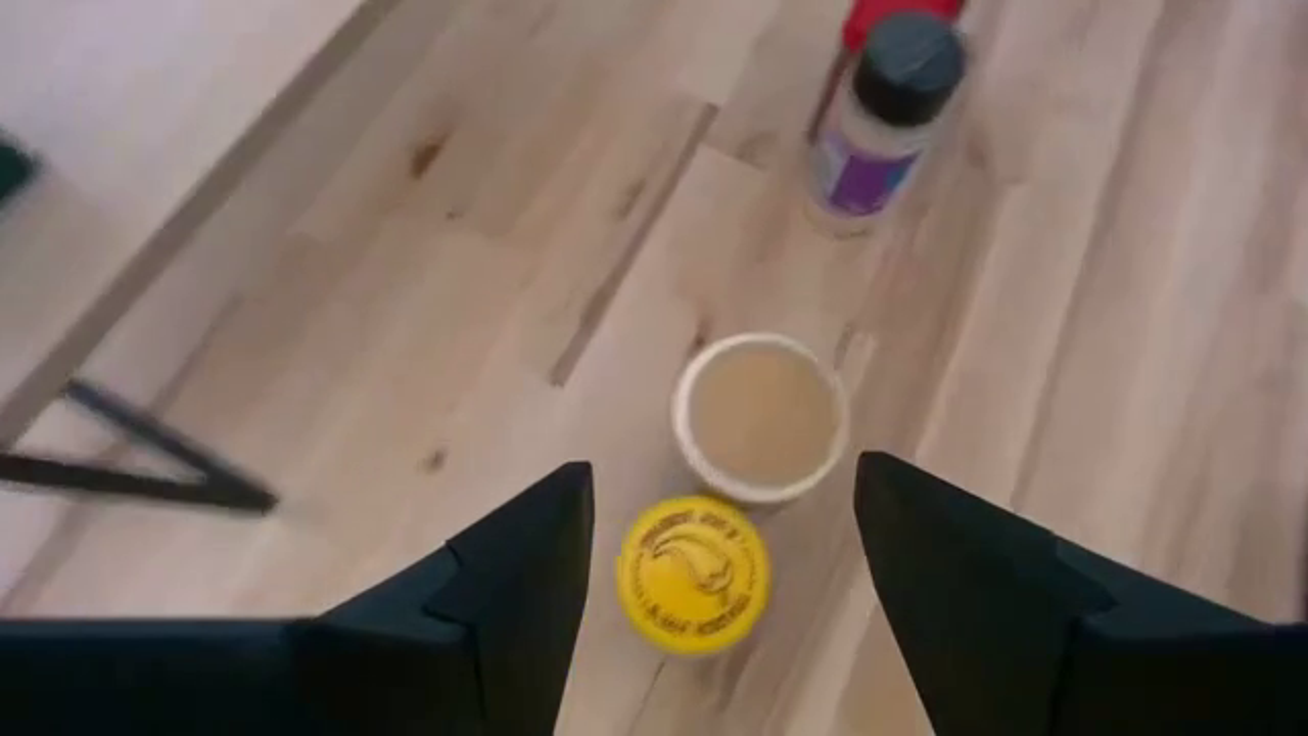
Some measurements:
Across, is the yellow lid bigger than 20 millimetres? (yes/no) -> Yes.
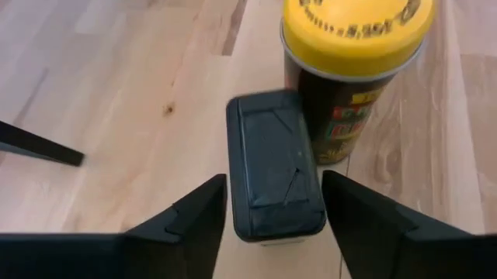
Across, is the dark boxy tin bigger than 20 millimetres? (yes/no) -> Yes.
